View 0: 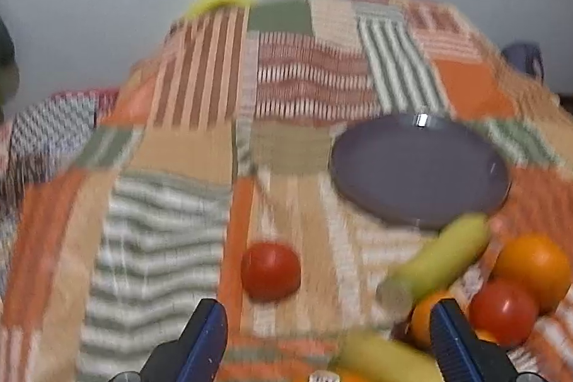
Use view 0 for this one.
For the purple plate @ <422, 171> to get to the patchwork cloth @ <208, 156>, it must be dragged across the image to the left.
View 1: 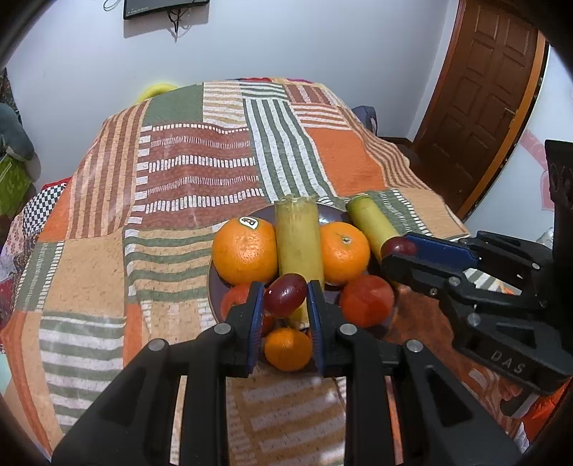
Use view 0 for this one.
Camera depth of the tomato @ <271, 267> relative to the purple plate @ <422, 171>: closer.
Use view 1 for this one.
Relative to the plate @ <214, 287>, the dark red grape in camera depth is closer.
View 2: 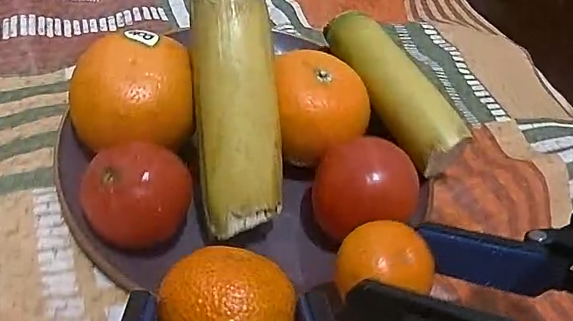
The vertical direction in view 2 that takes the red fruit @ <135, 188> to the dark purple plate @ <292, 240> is down.
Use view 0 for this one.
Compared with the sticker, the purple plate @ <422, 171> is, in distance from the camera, farther.
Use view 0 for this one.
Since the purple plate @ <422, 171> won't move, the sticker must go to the right in the image to meet it.
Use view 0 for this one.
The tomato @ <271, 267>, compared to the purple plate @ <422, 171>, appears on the left side in the image.
